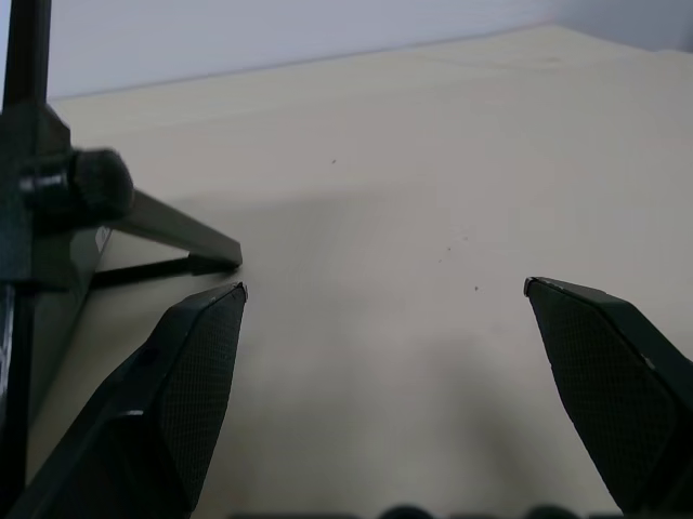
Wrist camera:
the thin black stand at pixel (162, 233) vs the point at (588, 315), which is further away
The thin black stand at pixel (162, 233).
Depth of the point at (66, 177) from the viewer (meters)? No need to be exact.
Roughly 0.07 meters.
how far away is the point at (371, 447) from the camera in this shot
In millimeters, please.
Roughly 116 millimeters.
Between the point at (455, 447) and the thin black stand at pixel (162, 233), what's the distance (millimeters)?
Roughly 102 millimeters.
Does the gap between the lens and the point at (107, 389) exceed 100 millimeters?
Nope.
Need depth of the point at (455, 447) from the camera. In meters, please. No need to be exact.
Roughly 0.11 meters.
